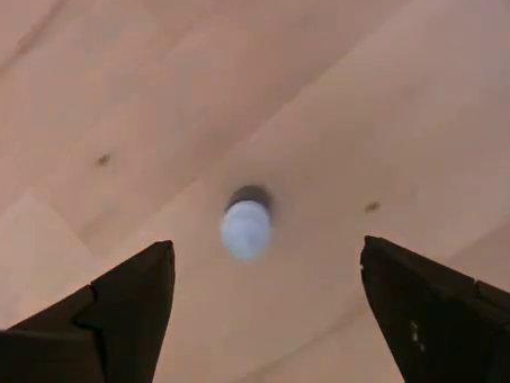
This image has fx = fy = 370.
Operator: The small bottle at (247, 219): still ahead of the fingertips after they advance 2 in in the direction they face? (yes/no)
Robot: no
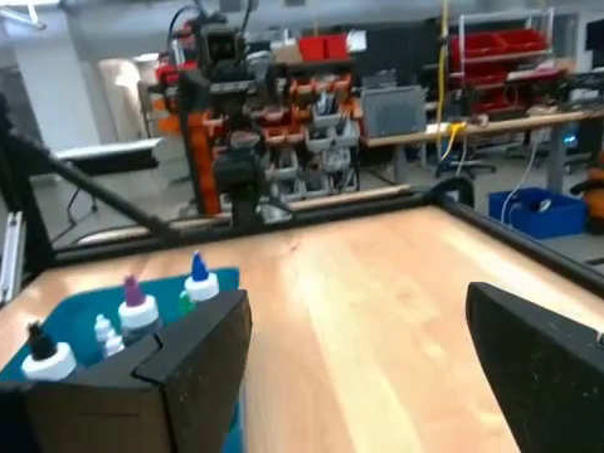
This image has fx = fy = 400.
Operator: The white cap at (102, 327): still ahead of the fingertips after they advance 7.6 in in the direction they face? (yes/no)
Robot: yes
